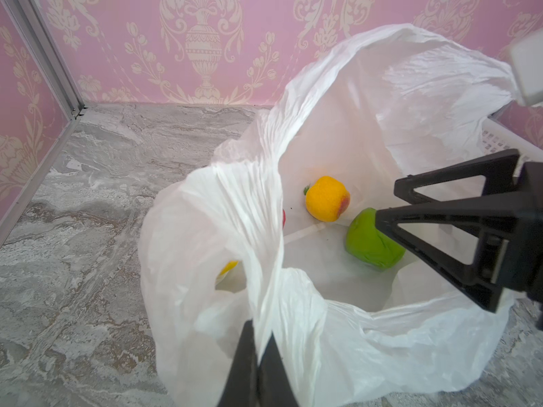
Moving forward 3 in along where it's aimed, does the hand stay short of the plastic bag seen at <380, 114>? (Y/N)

Y

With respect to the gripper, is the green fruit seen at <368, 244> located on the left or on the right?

Right, as far as I can tell.

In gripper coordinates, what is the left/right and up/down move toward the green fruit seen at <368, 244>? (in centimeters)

Shift 14.9 cm right and 9.7 cm down.

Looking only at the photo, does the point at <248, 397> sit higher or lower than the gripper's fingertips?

In the photo, the point at <248, 397> appears lower than the gripper's fingertips.

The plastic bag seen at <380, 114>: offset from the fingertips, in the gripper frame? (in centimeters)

You'd move 12.4 cm right, 5.8 cm up and 17.5 cm forward.

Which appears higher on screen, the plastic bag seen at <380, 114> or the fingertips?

The plastic bag seen at <380, 114> is higher in the image.

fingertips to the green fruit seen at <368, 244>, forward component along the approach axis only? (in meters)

That'd be 0.184 m.

